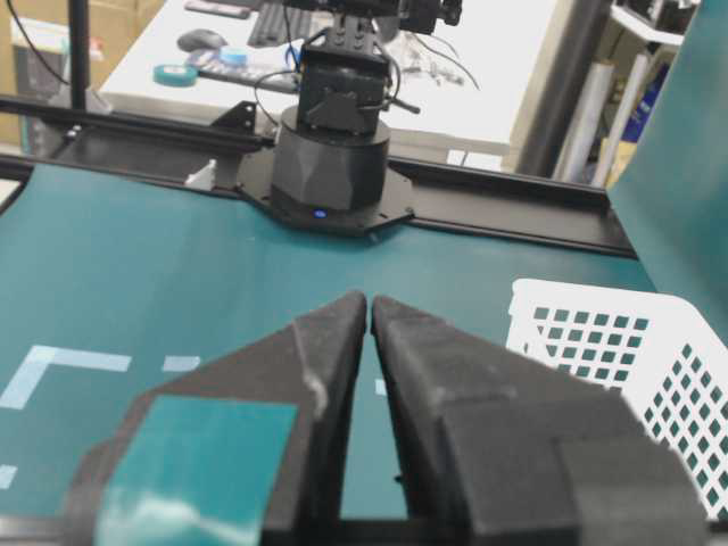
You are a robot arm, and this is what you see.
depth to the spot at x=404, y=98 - 140.9 cm
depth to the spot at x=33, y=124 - 91.6 cm
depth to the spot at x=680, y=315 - 53.3 cm
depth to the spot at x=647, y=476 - 7.8 cm
